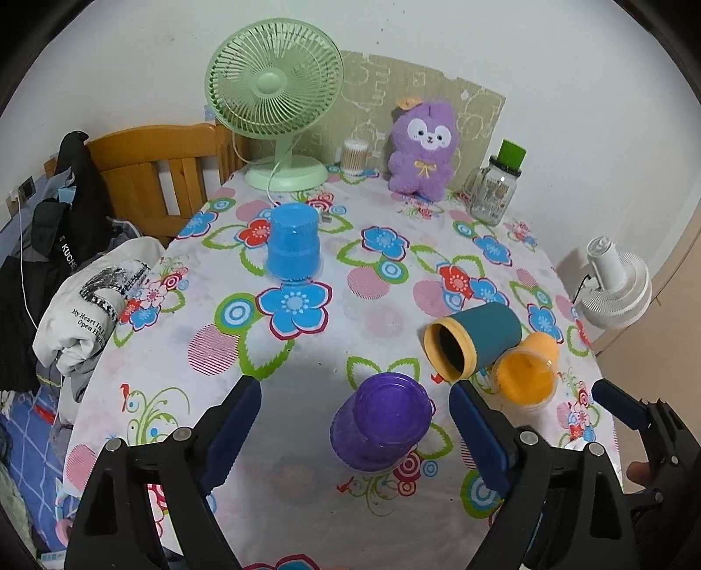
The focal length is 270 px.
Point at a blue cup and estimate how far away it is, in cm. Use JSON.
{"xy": [293, 242], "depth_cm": 27.9}
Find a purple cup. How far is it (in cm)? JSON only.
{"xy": [385, 418], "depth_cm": 15.3}
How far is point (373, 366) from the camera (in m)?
0.266
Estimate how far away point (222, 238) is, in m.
0.357
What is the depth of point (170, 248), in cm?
32.9
